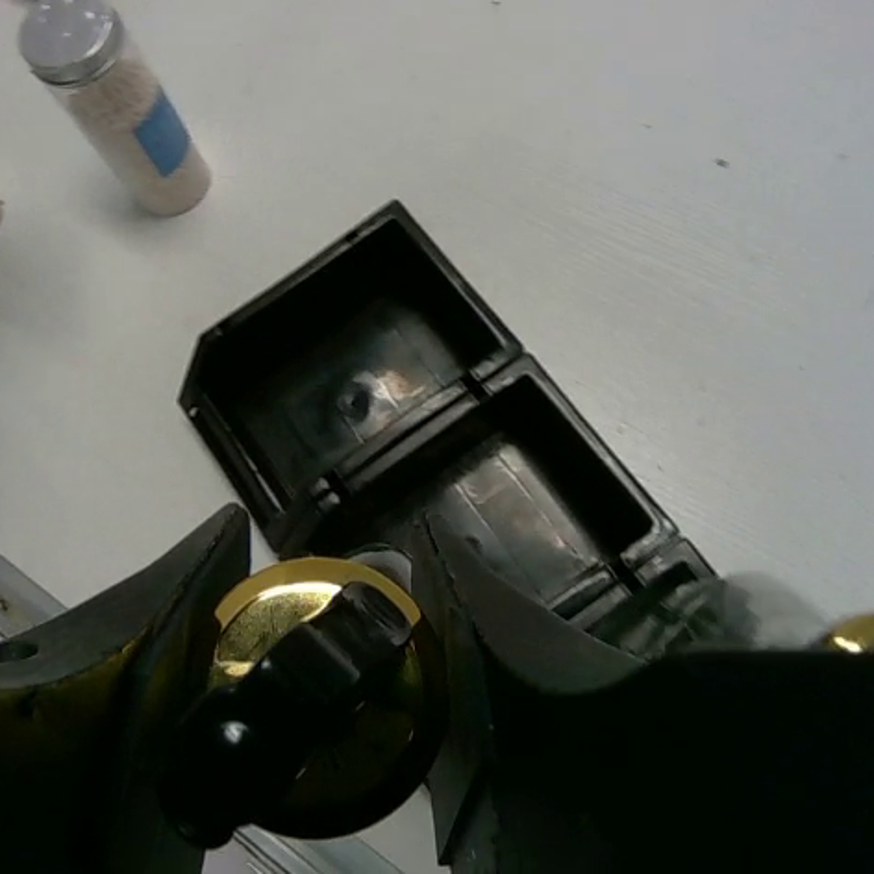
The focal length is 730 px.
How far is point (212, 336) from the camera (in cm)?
41.6
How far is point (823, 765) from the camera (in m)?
0.03
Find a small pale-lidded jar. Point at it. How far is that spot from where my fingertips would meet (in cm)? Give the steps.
Where the fingertips would meet: pixel (330, 521), depth ≈ 14.9 cm
Small pale-lidded jar: pixel (74, 41), depth ≈ 39.7 cm
Ahead = object depth - fingertip depth = 39.7 - 14.9 = 24.8 cm
Right of the fingertips ≈ -15.2 cm
Down from the fingertips ≈ -23.7 cm
Straight-line distance = √(ahead² + right² + down²) = √(24.8² + (-15.2)² + (-23.7)²) = 37.5 cm
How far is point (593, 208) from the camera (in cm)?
48.4
